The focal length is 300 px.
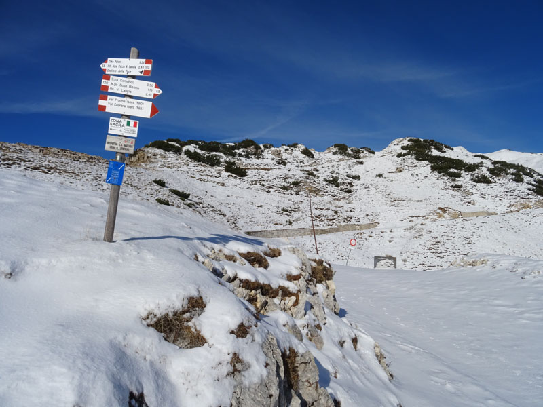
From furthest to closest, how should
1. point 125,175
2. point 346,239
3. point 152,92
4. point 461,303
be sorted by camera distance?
point 346,239 > point 125,175 > point 461,303 > point 152,92

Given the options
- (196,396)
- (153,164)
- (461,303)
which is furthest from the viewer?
(153,164)

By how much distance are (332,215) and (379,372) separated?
30458mm

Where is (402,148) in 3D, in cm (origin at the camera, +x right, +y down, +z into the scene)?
(2794, -1177, 6412)

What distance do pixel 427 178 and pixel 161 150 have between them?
139 ft

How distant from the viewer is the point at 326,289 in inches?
391

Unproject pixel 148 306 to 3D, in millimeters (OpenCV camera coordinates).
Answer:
(-1558, 1317, 3834)

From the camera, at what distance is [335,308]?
1004 cm

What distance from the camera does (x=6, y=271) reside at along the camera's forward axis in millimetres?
4055

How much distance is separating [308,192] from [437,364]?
1389 inches

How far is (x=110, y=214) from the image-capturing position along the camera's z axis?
591cm

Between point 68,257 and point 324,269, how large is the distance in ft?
26.5

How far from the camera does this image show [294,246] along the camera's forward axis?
33.6 ft

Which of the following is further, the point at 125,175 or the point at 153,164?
the point at 153,164

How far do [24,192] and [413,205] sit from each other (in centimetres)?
4025

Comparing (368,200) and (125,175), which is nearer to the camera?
(125,175)

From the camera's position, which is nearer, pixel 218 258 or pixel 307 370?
pixel 307 370

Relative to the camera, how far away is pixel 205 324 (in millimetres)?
3979

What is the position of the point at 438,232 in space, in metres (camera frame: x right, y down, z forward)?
(17.07, 2.95, 30.88)

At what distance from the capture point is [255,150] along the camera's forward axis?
5966 cm

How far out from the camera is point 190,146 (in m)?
52.6

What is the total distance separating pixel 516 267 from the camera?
1614 cm

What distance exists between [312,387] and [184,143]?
5407cm
